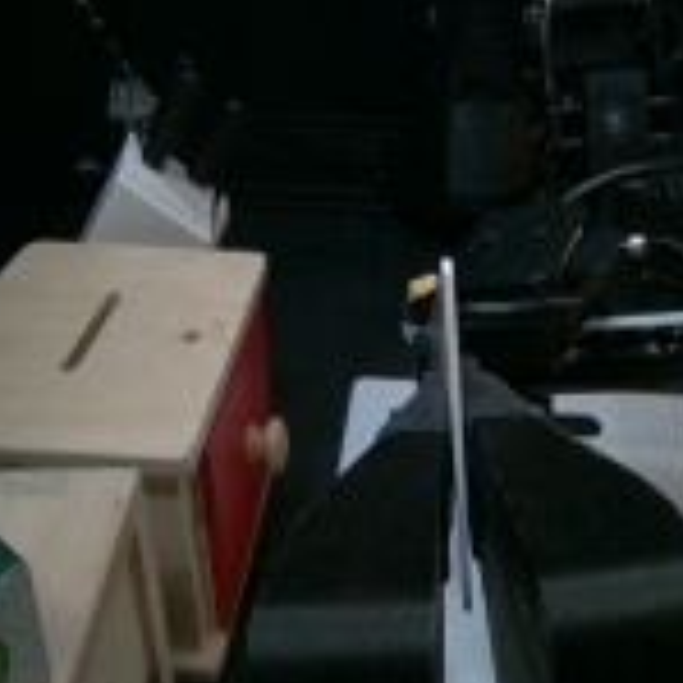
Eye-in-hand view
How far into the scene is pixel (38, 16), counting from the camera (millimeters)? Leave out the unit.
783
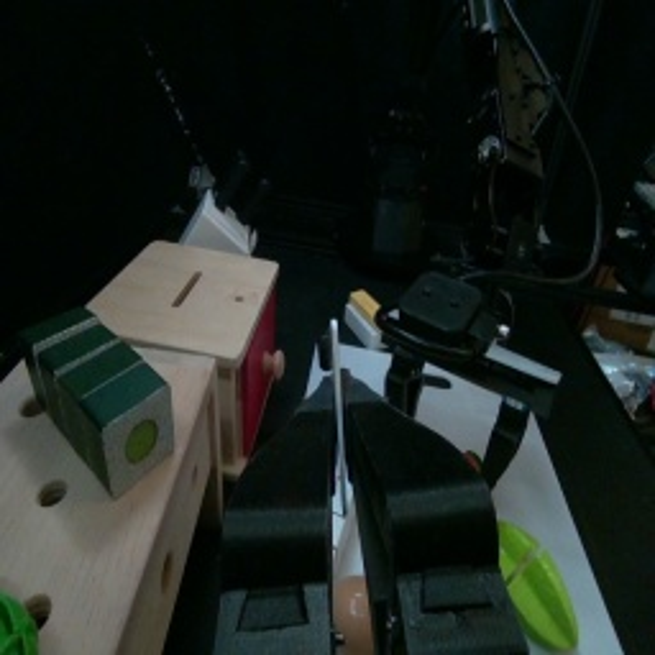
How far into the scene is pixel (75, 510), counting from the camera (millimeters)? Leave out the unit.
195
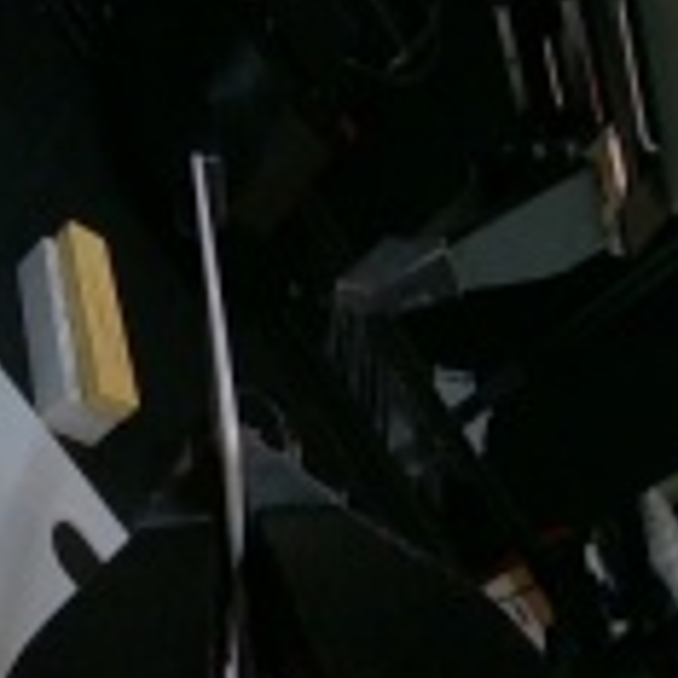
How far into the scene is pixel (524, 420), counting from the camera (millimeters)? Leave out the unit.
889
